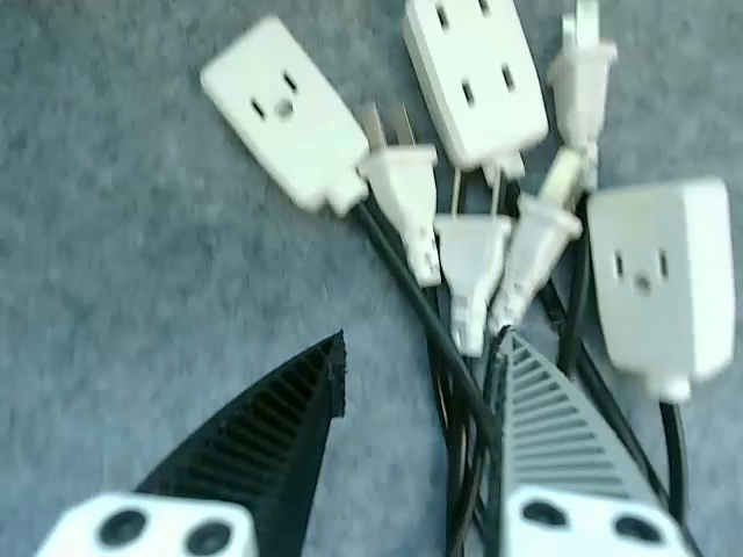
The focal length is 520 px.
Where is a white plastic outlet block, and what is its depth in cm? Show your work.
Pixel: (662, 244)
Opposite edges: (656, 183), (675, 402)
Span in pixels = √((675 - 656)² + (402 - 183)²) = 220 px
Physical span ≈ 6.0 cm
Distance from the camera = focal length × physical span / span in pixels = 520 × 6.0 / 220 = 14.2 cm
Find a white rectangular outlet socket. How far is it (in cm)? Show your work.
Pixel: (468, 49)
Opposite edges: (423, 90), (530, 54)
Span in pixels = √((530 - 423)² + (90 - 54)²) = 113 px
Physical span ≈ 3.0 cm
Distance from the camera = focal length × physical span / span in pixels = 520 × 3.0 / 113 = 13.8 cm
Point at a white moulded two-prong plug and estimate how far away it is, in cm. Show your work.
Pixel: (548, 226)
Opposite edges: (525, 313), (567, 147)
Span in pixels = √((567 - 525)² + (313 - 147)²) = 171 px
Physical span ≈ 5.0 cm
Distance from the camera = focal length × physical span / span in pixels = 520 × 5.0 / 171 = 15.2 cm
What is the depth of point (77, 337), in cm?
16.4
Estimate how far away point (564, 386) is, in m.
0.105
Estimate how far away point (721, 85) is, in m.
0.153
